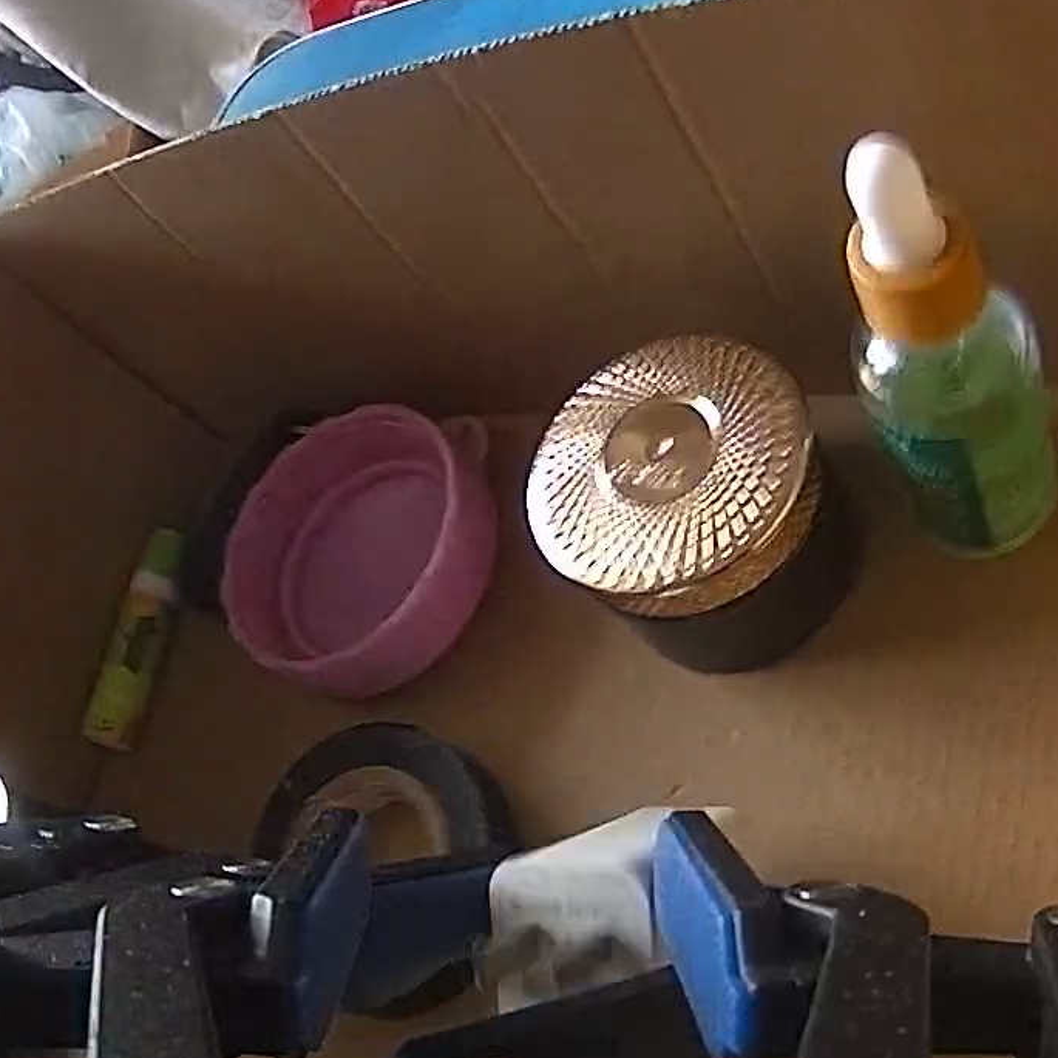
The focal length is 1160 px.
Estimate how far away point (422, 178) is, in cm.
23.2
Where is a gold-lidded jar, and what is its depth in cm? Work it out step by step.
Location: (681, 490)
Endpoints: (574, 394), (838, 598)
Size in pixels = √((838 − 574)² + (598 − 394)²) = 334 px
Real size ≈ 6.9 cm
Depth = focal length × real size / size in pixels = 1160 × 6.9 / 334 = 24.0 cm
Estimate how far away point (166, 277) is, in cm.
29.0
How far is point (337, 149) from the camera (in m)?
0.231
